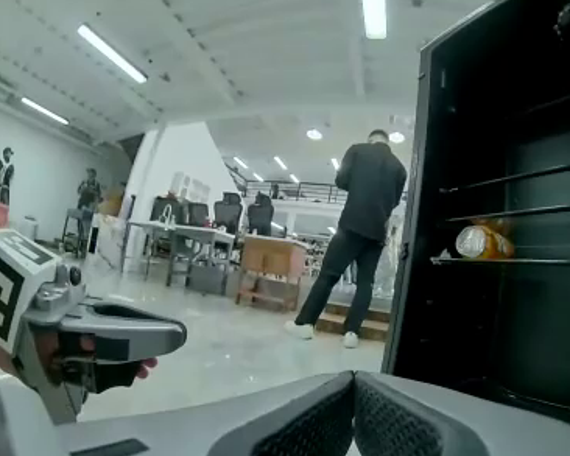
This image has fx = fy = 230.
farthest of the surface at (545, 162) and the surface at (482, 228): the surface at (545, 162)
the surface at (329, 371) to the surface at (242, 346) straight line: 20.9 inches
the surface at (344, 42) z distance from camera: 87.1 inches
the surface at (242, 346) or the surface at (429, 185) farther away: the surface at (242, 346)
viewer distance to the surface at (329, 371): 39.5 inches
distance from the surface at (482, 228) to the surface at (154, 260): 158.8 inches
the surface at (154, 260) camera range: 140.1 inches
